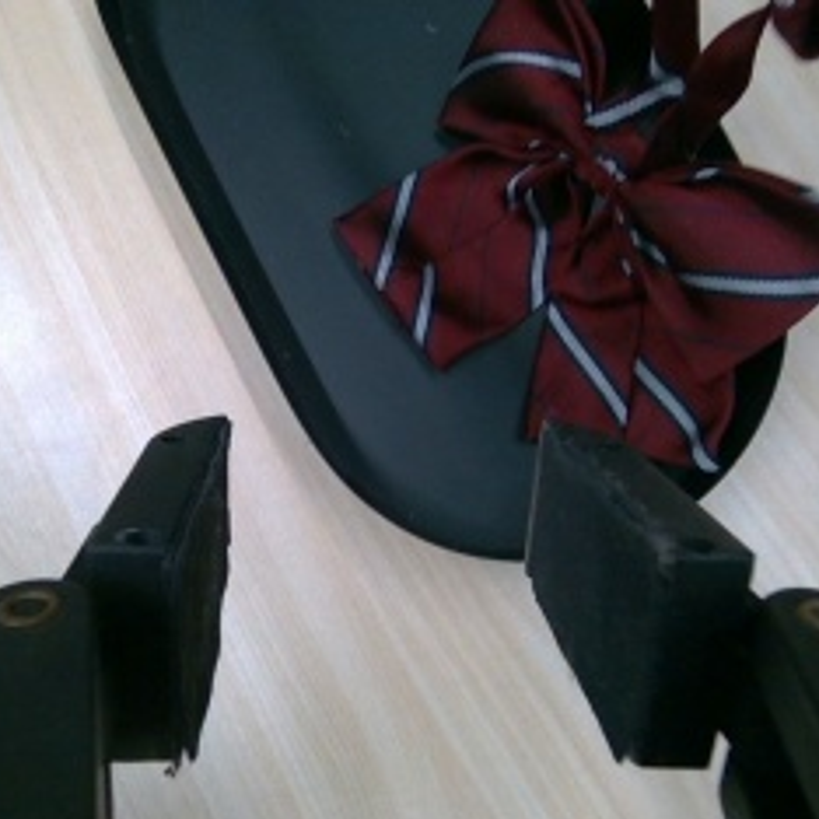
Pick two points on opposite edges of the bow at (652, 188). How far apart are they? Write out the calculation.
Physical span ≈ 12.6 cm
Edges: (468, 54), (813, 305)
Span in pixels = sqrt((813 - 468)^2 + (305 - 54)^2) = 427 px
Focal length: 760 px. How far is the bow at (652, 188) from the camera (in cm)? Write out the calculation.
Depth = focal length * physical span / span in pixels = 760 * 12.6 / 427 = 22.4 cm
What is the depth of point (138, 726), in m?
0.075
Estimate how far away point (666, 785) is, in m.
0.243
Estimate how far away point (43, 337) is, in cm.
27.4
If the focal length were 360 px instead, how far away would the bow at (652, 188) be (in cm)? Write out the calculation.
Depth = focal length * physical span / span in pixels = 360 * 12.6 / 427 = 10.6 cm
